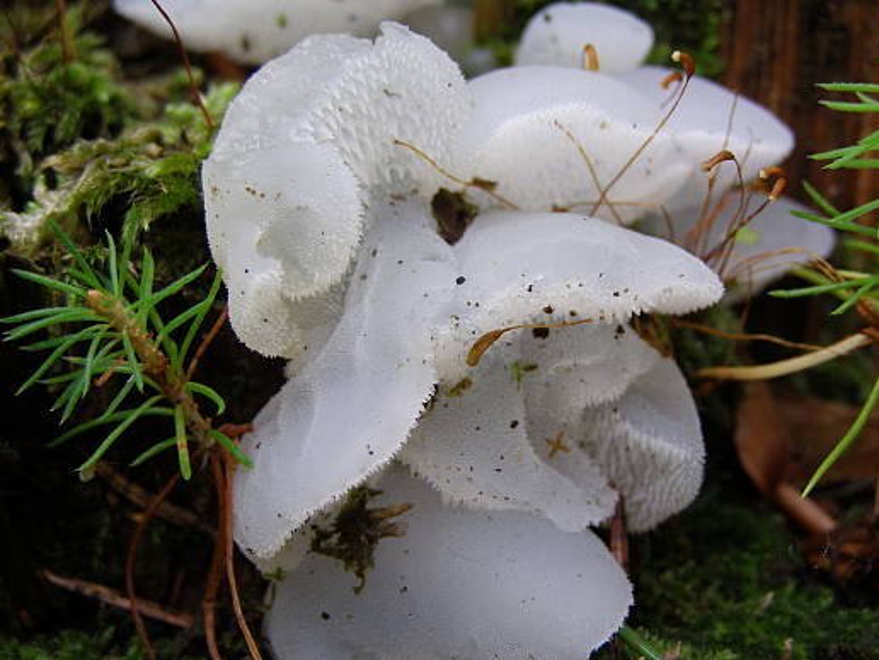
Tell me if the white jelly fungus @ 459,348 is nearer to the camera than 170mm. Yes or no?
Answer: Yes
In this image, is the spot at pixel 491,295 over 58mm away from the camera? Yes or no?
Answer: Yes
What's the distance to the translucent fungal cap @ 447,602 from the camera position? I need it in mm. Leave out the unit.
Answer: 130
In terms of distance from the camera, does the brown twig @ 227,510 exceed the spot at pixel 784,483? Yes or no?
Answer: No
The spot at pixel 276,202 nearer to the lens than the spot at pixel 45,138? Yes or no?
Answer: Yes
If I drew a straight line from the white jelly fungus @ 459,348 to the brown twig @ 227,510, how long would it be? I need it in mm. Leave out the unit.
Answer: 28
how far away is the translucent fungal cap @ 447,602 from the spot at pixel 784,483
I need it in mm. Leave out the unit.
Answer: 54
